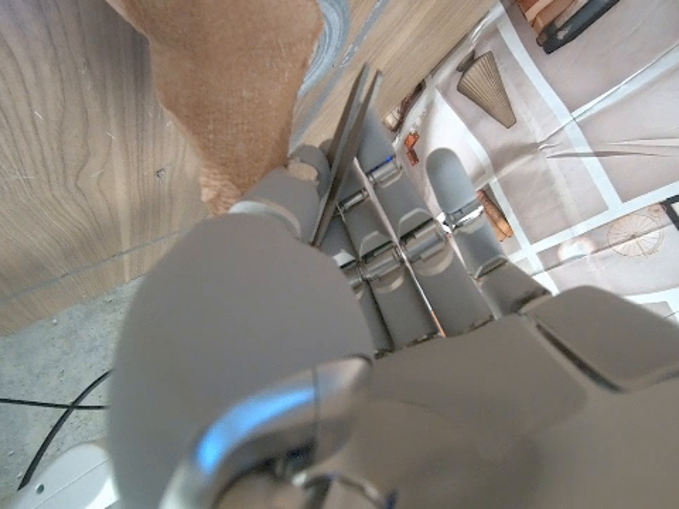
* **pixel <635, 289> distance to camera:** 18.0 in
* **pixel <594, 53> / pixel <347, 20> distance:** 15.3 in
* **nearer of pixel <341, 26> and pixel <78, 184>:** pixel <341, 26>
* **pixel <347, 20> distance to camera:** 9.7 in
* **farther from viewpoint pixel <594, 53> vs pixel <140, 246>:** pixel <140, 246>
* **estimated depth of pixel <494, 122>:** 21.5 in
